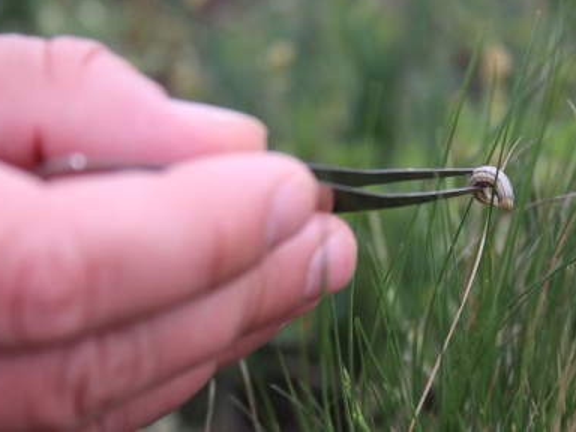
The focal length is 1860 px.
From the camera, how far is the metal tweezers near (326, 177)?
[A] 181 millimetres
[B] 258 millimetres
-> [B]
